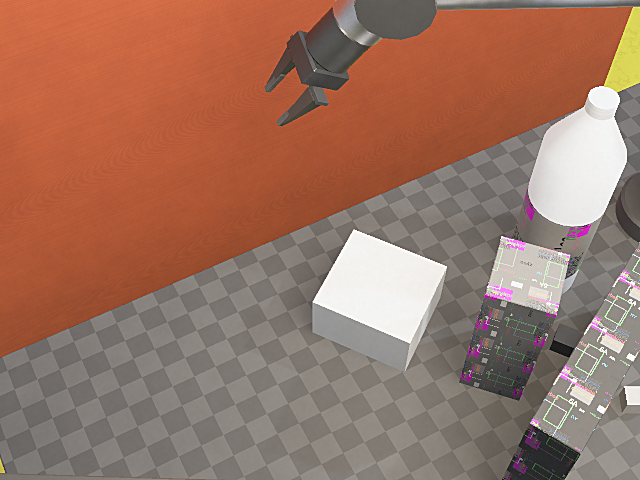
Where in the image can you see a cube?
(564, 340)

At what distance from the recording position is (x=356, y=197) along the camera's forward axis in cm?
179.7

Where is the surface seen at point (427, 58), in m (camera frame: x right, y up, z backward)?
(0.182, 0.307, -1.568)

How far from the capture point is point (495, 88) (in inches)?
68.59

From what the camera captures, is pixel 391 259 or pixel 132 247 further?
pixel 132 247

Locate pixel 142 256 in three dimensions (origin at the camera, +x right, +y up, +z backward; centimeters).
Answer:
(-30.7, -2.9, -160.3)

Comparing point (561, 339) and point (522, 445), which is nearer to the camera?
point (522, 445)

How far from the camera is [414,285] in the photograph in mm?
1062

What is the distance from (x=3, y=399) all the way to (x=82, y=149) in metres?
0.416

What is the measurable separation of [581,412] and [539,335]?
0.367ft

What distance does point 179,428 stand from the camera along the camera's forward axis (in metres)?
1.041

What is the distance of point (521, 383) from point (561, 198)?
0.211m

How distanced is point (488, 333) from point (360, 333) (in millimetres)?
158

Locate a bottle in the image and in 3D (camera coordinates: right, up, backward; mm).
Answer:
(574, 180), at (260, 61, -948)

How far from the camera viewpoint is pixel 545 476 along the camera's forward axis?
2.935 feet

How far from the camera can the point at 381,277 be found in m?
1.067

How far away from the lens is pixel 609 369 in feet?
2.845

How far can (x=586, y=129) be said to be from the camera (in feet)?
3.026

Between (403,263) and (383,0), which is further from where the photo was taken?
(403,263)
